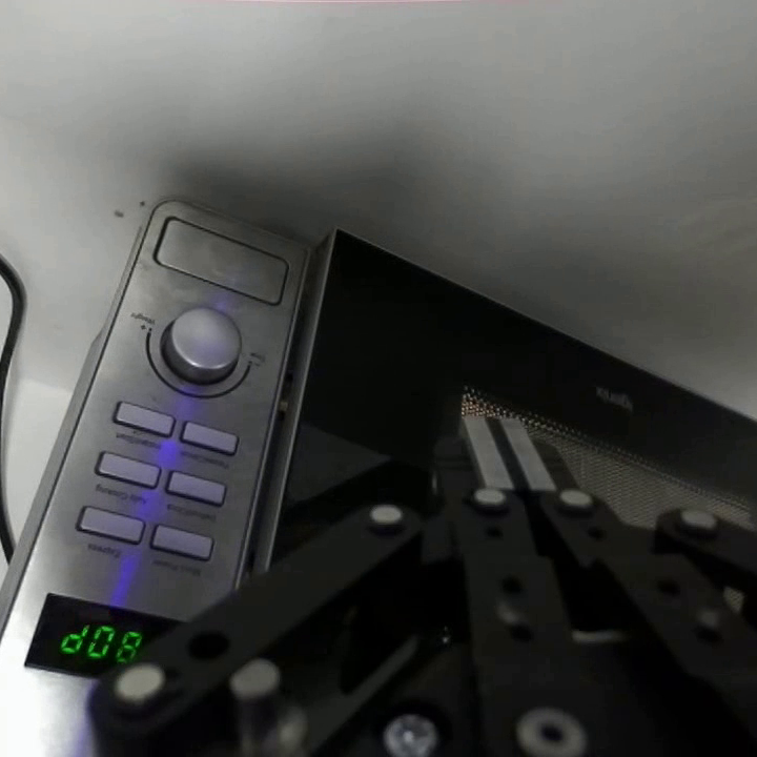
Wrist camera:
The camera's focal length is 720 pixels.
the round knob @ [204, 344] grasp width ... 3.2 cm.
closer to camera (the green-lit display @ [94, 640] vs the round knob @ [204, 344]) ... The green-lit display.
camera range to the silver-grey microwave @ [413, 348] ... 33.9 cm.
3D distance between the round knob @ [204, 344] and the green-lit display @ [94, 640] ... 12.0 cm.
